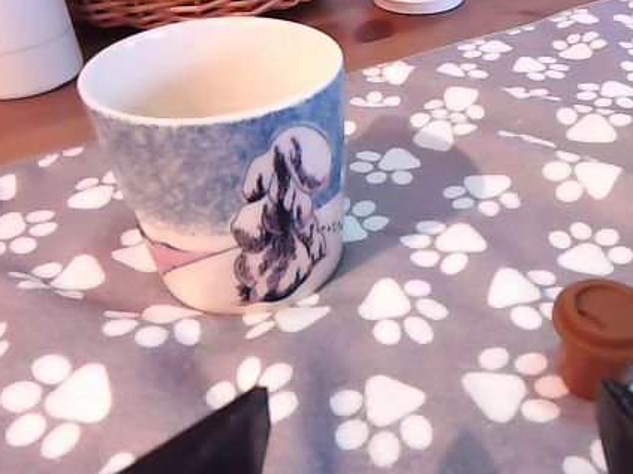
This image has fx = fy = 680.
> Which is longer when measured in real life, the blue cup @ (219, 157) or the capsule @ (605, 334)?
the blue cup
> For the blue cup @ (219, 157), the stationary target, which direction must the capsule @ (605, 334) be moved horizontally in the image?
left
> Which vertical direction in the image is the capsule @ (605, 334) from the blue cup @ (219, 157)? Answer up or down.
down
